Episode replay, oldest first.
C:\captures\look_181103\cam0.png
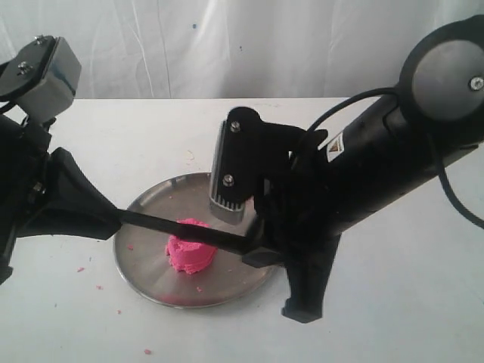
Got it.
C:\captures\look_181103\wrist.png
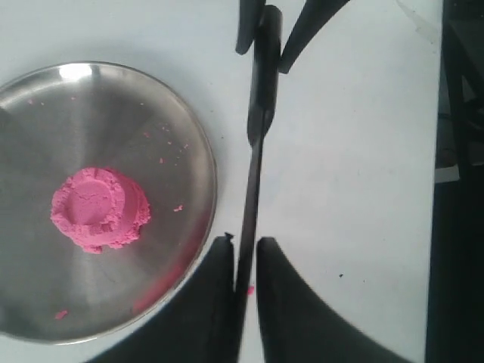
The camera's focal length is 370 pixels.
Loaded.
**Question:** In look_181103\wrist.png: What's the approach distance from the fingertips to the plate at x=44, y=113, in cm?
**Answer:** 27.7

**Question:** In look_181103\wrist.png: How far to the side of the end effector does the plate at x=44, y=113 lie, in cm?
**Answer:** left: 20.2

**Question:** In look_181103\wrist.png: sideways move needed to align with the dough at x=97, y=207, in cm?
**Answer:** left: 12.5

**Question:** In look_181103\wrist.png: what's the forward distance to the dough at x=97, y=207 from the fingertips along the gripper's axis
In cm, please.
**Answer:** 18.8

